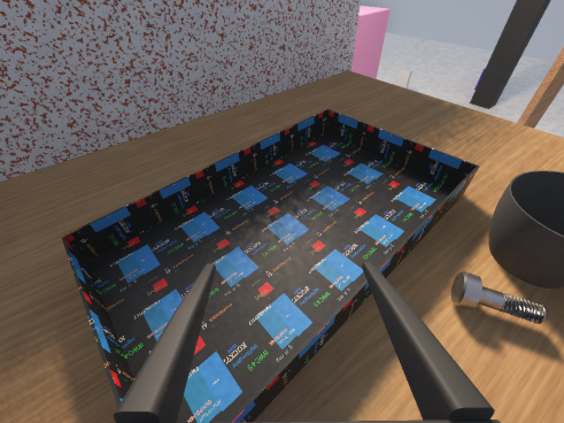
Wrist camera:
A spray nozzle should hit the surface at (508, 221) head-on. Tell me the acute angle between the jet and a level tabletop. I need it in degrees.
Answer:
5
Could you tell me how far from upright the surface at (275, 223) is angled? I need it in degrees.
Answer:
90
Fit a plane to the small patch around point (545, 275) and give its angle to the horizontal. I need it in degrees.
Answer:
74
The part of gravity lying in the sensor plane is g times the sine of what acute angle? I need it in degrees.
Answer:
45
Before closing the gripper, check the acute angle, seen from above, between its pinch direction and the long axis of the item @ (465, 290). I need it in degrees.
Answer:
26
